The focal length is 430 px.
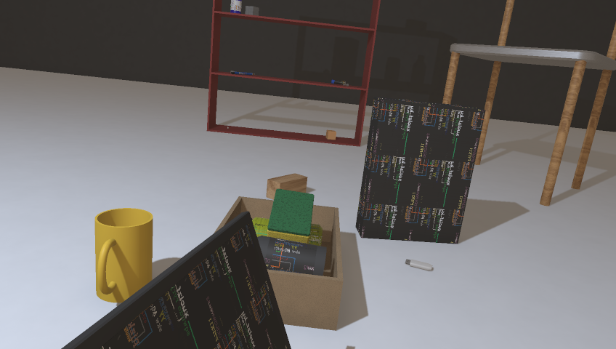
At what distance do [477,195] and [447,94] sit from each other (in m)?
0.375

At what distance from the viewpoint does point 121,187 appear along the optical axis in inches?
42.03

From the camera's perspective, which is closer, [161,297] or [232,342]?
[161,297]

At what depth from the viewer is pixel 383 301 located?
677mm

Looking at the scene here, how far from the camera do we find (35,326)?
0.532 m

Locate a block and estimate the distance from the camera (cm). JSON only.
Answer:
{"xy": [286, 184], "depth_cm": 110.2}

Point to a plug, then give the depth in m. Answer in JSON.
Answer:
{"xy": [419, 265], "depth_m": 0.802}

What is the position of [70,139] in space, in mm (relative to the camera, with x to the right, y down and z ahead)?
(-831, -123, 1511)

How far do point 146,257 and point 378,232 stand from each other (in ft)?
1.600

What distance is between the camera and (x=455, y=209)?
36.24 inches

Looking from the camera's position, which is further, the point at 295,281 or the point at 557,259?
the point at 557,259

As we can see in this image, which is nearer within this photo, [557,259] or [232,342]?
[232,342]

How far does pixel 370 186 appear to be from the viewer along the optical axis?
89.0cm

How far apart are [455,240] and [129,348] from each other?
827 millimetres

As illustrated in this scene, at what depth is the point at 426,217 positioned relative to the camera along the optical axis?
919 millimetres

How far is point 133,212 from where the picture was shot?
640 millimetres

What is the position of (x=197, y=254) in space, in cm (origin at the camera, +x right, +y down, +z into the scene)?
(-7.7, 5.6, 30.3)

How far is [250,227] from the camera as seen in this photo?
38.9 cm

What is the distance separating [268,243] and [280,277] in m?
0.088

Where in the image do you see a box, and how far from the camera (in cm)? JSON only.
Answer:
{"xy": [418, 170], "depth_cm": 89.0}

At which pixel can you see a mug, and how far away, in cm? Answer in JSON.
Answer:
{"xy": [123, 252], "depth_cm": 58.1}
